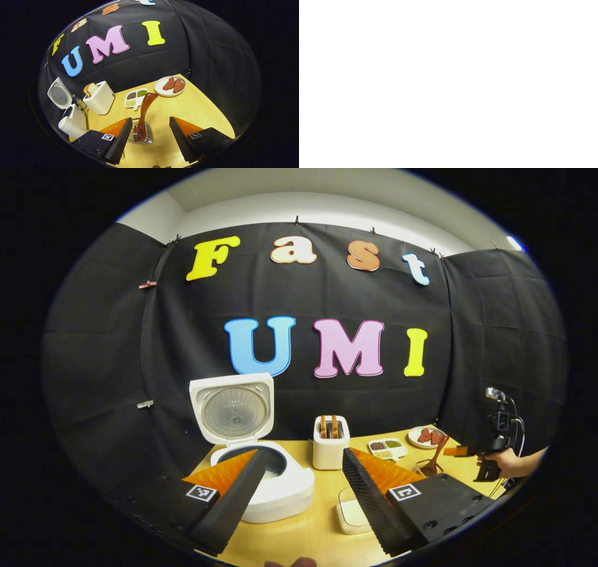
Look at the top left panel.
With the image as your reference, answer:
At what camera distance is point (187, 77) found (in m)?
0.816

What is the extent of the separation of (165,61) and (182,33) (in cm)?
41.1

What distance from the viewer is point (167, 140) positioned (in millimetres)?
196

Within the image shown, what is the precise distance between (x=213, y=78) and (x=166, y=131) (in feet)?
2.132

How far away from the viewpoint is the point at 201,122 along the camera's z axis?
0.213m

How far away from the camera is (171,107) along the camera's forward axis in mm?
334

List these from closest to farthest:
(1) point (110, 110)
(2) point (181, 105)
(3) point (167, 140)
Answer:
(3) point (167, 140)
(2) point (181, 105)
(1) point (110, 110)

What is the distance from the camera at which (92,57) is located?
477 mm

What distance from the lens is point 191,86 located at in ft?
1.350

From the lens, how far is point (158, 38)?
0.521 metres

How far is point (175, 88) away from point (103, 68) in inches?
24.20

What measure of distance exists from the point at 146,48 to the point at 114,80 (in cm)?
42.4

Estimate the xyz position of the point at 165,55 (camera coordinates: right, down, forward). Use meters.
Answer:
(0.142, -0.312, 0.618)

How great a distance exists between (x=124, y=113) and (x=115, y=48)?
1.795 feet

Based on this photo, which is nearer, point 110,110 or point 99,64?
point 110,110

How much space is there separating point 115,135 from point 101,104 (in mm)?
377

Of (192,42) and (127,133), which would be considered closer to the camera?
(127,133)

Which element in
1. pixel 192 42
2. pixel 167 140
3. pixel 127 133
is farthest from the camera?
pixel 192 42

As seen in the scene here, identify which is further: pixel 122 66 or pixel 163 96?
pixel 122 66

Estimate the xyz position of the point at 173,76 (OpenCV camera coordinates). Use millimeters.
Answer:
(173, -78, 525)

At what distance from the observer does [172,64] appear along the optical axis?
2.230ft

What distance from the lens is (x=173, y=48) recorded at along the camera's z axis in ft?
1.958

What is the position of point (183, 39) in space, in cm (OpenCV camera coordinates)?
(34.8, -53.8, 55.9)
